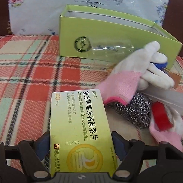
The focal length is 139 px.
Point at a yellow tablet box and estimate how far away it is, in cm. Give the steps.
Position in the image: (79, 123)
Edge pixels: (50, 132), (110, 132)
Size in the image = 110 − 50 = 60 px
Actual size ≈ 5.9 cm
Distance = focal length × actual size ÷ size in the image = 139 × 5.9 ÷ 60 = 13.7 cm
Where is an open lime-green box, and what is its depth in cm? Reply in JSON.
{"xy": [120, 36], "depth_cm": 24.0}
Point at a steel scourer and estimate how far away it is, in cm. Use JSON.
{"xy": [135, 111], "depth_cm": 16.9}
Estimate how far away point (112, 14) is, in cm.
33.5
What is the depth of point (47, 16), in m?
0.340
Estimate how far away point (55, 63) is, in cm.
26.1
